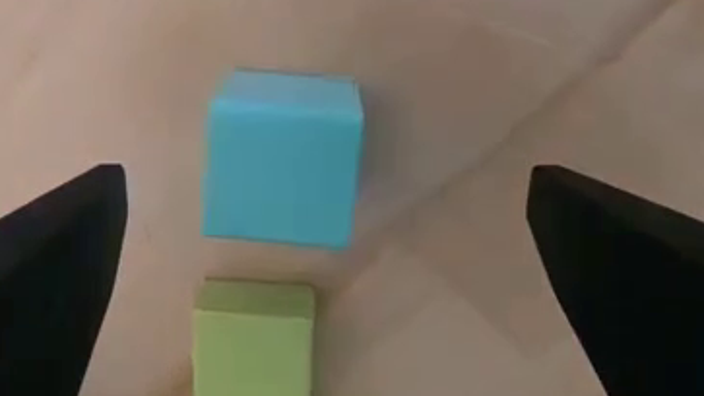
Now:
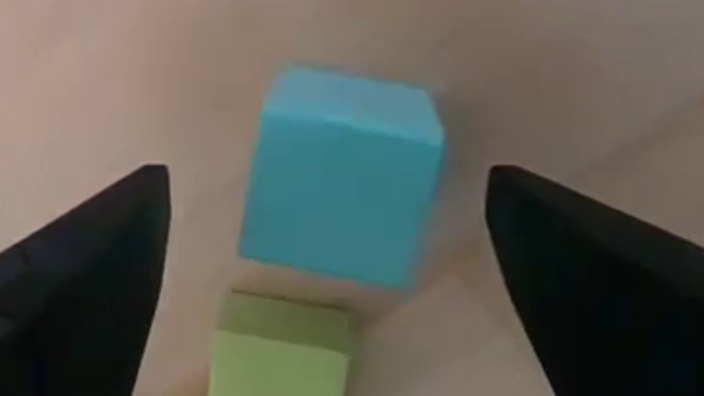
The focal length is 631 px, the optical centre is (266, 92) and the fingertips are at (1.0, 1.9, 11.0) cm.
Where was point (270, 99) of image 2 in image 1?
[213, 97]
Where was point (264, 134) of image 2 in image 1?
[214, 130]
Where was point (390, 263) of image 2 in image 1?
[329, 225]
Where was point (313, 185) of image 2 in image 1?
[257, 165]
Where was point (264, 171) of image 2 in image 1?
[213, 156]
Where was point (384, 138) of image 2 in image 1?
[311, 120]
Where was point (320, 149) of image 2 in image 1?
[259, 134]
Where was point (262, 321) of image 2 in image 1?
[235, 297]
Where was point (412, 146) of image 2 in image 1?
[341, 128]
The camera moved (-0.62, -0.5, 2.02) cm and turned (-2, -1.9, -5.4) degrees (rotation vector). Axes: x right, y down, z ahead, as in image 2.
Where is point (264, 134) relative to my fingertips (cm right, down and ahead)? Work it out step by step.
Same point in image 1: (214, 130)
Lens distortion: small
With the camera's turn undone = (214, 130) rotated by (2, 1.9, 5.4) degrees = (233, 104)
Parallax in x = 233 - 264 = -31 px
Pixels from centre = 233 - 266 = -33 px
Depth = (focal length * move right - pixels from centre * move ahead) / parallax = (631 * (-0.62) - (-33) * 2.02) / (-31) = (-391.22 - (-66.66)) / (-31) = -324.56 / (-31) = 10.5 cm
Right of the camera = (x - centre x) * depth / focal length = (264 - 266) * 10.5 / 631 = 0.0 cm
Down from the camera = (y - centre y) * depth / focal length = (134 - 92) * 10.5 / 631 = 0.7 cm
From the fingertips = (right, down, depth) - fingertips = (0.0, 0.7, 10.5) - (1.0, 1.9, 11.0) = (-1.0, -1.2, -0.5) cm
Between the fingers? maybe
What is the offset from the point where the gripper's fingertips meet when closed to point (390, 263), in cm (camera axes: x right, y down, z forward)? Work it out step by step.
Same point in image 1: (329, 225)
Lens distortion: small
With the camera's turn undone = (329, 225) rotated by (2, 1.9, 5.4) degrees = (338, 209)
Parallax in y = 209 - 263 = -54 px
Pixels from centre = 209 - 92 = 117 px
Depth = (focal length * move down - pixels from centre * move ahead) / parallax = (631 * (-0.5) - 117 * 2.02) / (-54) = (-315.5 - 236.34) / (-54) = -551.84 / (-54) = 10.2 cm
Right of the camera = (x - centre x) * depth / focal length = (390 - 266) * 10.2 / 631 = 2.0 cm
Down from the camera = (y - centre y) * depth / focal length = (263 - 92) * 10.2 / 631 = 2.8 cm
From the fingertips = (right, down, depth) - fingertips = (2.0, 2.8, 10.2) - (1.0, 1.9, 11.0) = (1.0, 0.9, -0.8) cm
Between the fingers? yes
